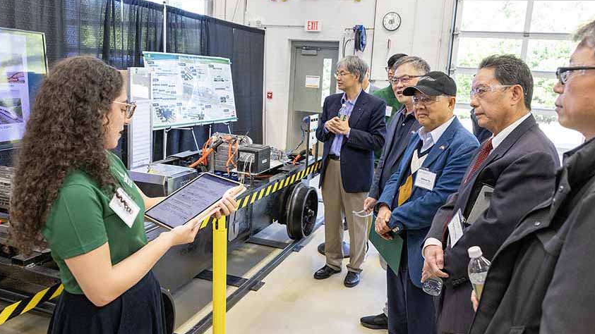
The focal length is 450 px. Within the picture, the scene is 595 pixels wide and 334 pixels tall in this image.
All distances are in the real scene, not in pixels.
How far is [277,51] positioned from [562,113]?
249 inches

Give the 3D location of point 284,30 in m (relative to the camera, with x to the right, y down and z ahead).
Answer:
(-0.20, -2.11, 6.89)

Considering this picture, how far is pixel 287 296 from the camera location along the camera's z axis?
10.5ft

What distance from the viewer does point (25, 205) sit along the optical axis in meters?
1.13

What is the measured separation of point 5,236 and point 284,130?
5601mm

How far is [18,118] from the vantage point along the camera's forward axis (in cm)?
247

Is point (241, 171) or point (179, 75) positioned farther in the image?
point (179, 75)

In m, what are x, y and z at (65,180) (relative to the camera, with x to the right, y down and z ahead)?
(-0.58, 0.03, 1.12)

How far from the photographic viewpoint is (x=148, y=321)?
1368 millimetres

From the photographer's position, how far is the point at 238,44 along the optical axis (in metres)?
6.36

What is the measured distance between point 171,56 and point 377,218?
3.44 metres

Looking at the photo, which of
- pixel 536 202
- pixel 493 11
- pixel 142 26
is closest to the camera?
pixel 536 202

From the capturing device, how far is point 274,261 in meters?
3.71

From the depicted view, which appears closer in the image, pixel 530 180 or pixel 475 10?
pixel 530 180

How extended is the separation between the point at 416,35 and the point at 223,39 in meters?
2.65

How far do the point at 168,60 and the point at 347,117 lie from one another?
241cm

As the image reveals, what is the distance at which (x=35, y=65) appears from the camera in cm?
258

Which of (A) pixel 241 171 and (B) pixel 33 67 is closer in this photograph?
(B) pixel 33 67

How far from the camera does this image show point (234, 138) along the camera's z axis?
10.4 ft

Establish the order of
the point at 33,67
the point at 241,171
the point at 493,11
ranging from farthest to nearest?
the point at 493,11
the point at 241,171
the point at 33,67

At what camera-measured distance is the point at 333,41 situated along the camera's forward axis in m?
6.62

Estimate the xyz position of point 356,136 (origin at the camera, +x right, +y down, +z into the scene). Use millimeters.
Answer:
(422, -219, 3181)

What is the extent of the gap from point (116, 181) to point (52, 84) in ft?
0.98
